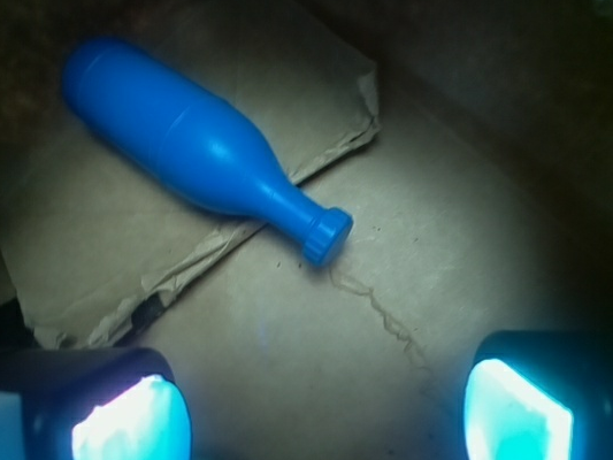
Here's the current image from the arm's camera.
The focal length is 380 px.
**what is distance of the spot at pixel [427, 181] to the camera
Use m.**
Around 0.131 metres.

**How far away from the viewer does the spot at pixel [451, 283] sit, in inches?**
4.9 inches or so.

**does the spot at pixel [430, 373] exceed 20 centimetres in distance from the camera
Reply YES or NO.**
NO.

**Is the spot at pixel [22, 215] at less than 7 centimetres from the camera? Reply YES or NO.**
NO.

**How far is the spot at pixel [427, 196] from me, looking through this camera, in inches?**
I'd say 5.1 inches.

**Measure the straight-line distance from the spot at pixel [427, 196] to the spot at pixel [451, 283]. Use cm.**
roughly 3.1 centimetres

